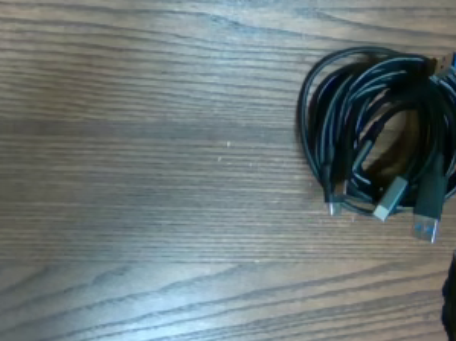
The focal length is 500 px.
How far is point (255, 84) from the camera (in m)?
0.305
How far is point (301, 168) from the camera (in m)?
0.316
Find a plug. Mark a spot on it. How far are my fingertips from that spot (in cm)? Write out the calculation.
Where the fingertips would meet: at (206, 282), depth ≈ 9.5 cm
Plug: at (432, 188), depth ≈ 27.3 cm
Forward = object depth − fingertip depth = 27.3 − 9.5 = 17.8 cm
Right of the fingertips ≈ 12.3 cm
Down from the fingertips ≈ 1.1 cm
Straight-line distance = √(forward² + right² + down²) = √(17.8² + 12.3² + 1.1²) = 21.7 cm
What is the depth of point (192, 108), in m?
0.302
